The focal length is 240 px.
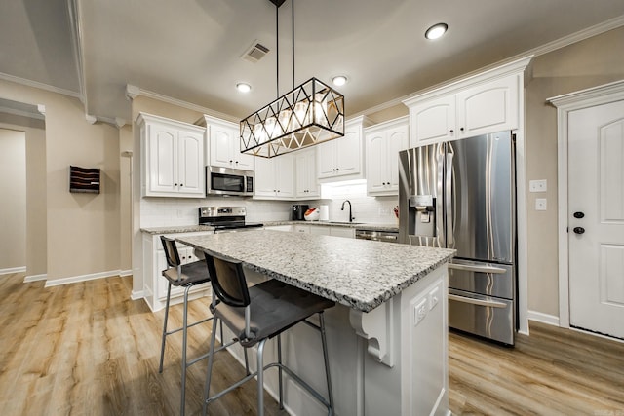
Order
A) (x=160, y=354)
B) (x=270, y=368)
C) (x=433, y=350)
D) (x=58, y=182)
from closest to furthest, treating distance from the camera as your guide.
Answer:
(x=433, y=350) < (x=270, y=368) < (x=160, y=354) < (x=58, y=182)

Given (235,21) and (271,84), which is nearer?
(235,21)

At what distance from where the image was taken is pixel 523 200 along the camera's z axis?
6.92ft

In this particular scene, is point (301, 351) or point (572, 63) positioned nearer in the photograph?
point (301, 351)

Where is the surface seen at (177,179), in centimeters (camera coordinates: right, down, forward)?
(-174, -37, 314)

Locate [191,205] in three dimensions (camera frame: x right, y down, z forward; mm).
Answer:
(-1757, -43, 3533)

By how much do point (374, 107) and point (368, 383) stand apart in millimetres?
3620

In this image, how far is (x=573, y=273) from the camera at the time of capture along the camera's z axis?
2238 mm

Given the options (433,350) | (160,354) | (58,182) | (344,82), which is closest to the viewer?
(433,350)

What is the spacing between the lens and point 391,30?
215 cm

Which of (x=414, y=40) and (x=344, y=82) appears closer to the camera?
(x=414, y=40)

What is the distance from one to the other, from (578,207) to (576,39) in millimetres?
1538

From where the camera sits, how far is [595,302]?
213 centimetres

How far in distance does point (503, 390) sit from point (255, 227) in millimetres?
3016

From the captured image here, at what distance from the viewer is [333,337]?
1082 mm

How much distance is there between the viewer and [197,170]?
3.31 metres

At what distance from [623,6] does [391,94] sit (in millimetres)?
1971

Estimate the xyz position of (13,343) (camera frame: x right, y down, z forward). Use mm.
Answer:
(-2556, 1159, 2070)

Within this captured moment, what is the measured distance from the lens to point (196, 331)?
225 centimetres

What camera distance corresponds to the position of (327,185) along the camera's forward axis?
4.16 m

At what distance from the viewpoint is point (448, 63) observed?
262 centimetres

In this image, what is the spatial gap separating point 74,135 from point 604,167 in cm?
651

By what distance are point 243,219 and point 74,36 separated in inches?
106
